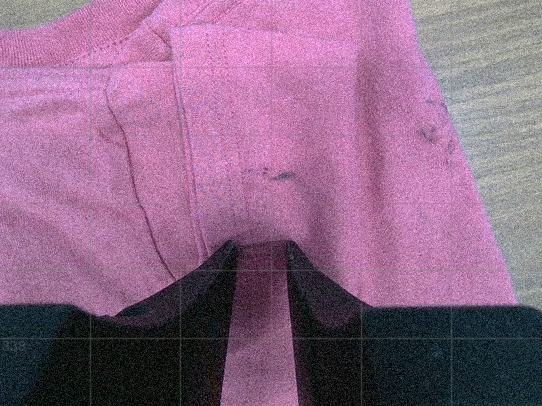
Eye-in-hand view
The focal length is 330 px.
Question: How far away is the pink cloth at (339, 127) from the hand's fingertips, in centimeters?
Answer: 6.3 centimeters.

